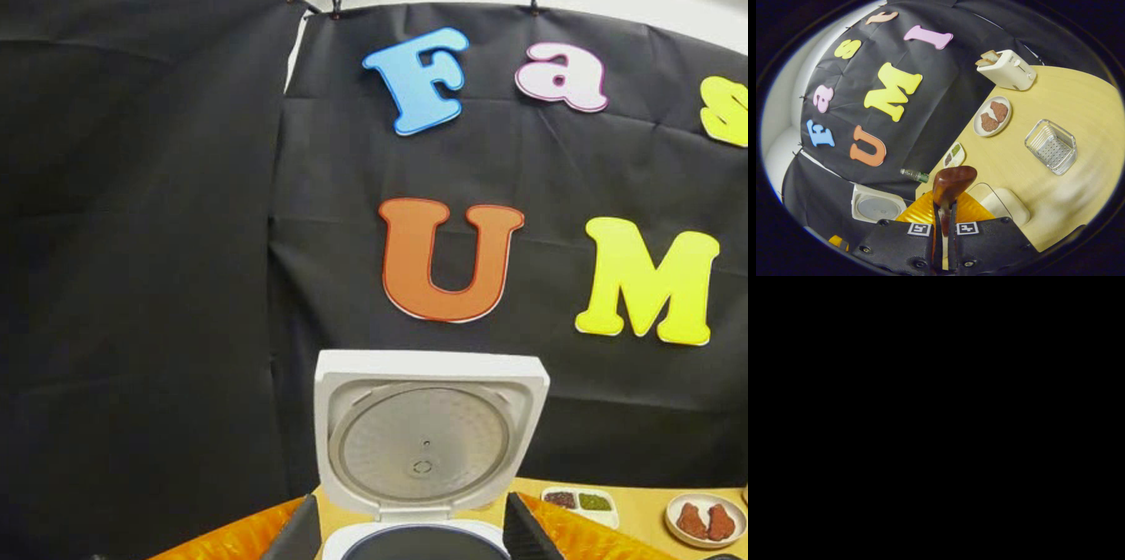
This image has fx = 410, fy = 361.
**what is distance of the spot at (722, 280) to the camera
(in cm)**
64.3cm

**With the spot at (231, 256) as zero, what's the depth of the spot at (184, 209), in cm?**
-10.9cm

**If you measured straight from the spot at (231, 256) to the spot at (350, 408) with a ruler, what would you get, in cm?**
59.2cm

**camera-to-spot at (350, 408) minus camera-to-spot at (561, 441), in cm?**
-40.1cm

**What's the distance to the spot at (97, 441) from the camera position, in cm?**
55.3cm

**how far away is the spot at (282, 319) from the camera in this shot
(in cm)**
93.5cm

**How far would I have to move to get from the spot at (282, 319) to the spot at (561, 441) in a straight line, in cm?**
72.3cm

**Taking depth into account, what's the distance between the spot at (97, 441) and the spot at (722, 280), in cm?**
134.4cm

